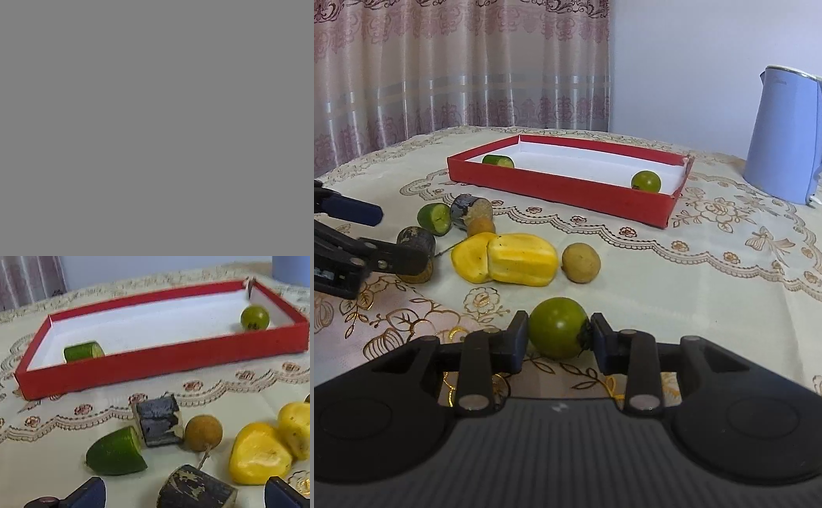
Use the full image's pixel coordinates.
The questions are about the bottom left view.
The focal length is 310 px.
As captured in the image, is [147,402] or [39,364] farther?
[39,364]

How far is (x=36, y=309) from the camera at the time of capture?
62.6 cm

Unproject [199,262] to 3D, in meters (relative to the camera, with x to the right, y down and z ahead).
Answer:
(0.173, -0.488, 1.207)

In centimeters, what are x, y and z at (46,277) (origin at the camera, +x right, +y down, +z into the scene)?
(-49.7, -47.5, 131.2)

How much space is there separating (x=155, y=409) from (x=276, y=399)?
11.1cm

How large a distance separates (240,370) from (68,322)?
27.8cm

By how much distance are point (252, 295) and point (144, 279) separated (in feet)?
0.978

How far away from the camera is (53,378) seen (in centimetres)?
30.2

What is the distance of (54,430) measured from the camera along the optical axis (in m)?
0.269

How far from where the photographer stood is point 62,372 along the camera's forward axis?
300 mm

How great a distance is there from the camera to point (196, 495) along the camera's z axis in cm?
15.3

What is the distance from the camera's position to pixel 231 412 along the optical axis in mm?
254

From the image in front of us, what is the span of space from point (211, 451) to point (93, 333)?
0.278 m

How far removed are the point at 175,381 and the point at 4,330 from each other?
408mm

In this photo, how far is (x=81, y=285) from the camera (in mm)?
1381

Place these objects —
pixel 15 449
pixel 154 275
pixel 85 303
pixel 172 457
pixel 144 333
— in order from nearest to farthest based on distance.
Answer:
pixel 172 457, pixel 15 449, pixel 144 333, pixel 85 303, pixel 154 275

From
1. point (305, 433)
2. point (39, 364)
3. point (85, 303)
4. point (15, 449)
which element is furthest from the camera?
point (85, 303)

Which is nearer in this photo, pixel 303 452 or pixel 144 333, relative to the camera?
pixel 303 452

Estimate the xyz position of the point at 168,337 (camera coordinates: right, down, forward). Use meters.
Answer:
(0.016, -0.055, 0.389)

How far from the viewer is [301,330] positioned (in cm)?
30.1

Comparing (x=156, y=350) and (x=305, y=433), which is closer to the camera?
(x=305, y=433)

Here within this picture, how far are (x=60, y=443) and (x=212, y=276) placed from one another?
512 millimetres

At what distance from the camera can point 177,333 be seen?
399mm
